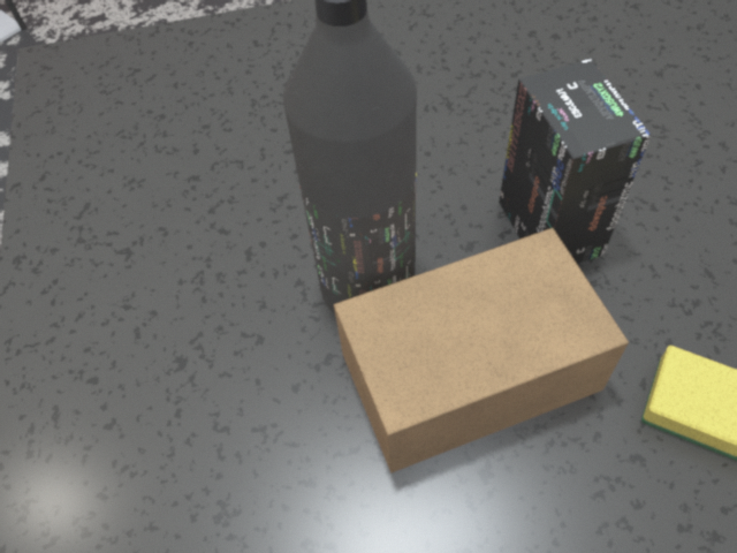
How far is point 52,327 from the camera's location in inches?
25.69

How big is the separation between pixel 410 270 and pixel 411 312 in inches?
2.78

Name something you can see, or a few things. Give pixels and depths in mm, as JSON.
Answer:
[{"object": "bottle", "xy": [354, 152], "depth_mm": 452}, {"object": "box", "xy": [570, 158], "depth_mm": 529}]

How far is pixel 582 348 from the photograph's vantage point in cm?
52.0

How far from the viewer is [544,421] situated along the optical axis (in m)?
0.580

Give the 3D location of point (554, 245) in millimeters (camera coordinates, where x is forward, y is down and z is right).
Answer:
(571, -24, 149)

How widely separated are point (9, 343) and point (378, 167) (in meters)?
0.398

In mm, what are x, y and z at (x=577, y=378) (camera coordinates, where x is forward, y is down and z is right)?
(544, 78, 159)

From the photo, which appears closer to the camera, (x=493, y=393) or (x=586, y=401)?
(x=493, y=393)

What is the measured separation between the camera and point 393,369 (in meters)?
0.518

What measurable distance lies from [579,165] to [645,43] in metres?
0.379

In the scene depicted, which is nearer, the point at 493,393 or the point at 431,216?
the point at 493,393

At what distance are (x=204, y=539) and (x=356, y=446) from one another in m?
0.136

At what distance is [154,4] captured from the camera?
222.7 cm

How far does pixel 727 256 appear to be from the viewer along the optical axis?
0.658m

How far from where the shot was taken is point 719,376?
0.564 m

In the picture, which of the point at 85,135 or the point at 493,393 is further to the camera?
the point at 85,135

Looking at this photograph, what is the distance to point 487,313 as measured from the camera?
54.0 centimetres
